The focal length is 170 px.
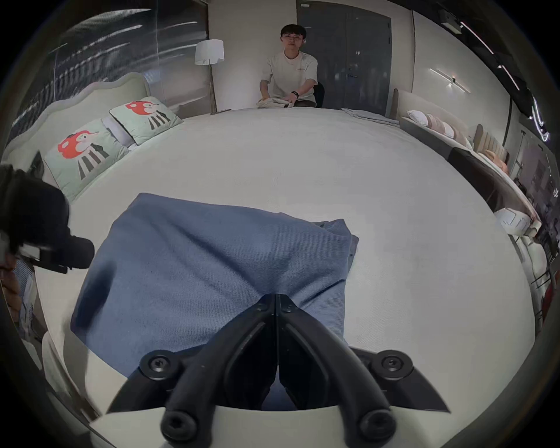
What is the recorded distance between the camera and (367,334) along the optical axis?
0.316 ft

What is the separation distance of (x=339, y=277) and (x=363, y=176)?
0.197 meters

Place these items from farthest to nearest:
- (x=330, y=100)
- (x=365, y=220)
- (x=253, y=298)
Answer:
1. (x=330, y=100)
2. (x=365, y=220)
3. (x=253, y=298)

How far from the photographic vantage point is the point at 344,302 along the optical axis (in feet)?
0.362

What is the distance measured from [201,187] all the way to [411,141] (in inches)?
29.89

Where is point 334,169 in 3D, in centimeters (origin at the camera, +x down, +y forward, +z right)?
(-9.2, 25.7, 9.1)

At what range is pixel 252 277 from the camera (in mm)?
121

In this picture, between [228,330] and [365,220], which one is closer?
[228,330]

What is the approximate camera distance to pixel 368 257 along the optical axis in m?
0.142

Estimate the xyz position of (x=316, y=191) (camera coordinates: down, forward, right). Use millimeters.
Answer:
(-45, 215, 49)

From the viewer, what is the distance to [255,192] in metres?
0.216

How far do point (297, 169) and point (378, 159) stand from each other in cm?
20.0

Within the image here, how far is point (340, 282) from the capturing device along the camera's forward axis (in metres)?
0.120

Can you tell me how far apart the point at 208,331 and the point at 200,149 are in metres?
0.416

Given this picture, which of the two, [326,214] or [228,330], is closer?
[228,330]

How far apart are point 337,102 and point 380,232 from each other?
2732 millimetres

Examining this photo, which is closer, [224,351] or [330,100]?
[224,351]

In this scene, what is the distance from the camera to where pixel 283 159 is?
287mm

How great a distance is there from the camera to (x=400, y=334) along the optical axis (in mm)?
90

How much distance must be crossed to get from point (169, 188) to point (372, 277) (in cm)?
31.6

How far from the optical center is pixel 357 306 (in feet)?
0.370

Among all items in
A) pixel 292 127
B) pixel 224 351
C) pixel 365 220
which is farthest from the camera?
pixel 292 127

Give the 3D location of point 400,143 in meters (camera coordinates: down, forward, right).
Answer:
(-0.282, 0.428, 0.416)
